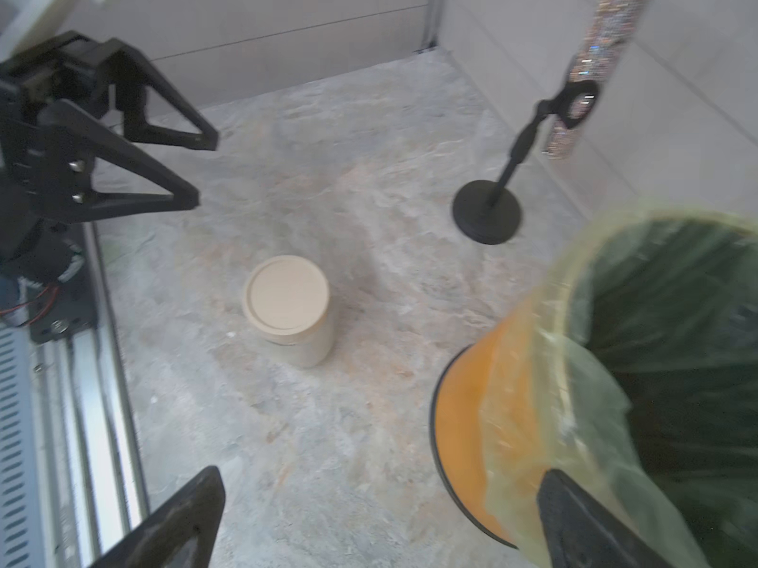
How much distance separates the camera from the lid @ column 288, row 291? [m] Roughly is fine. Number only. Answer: 0.31
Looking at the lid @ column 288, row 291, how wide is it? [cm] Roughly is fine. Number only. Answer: 8
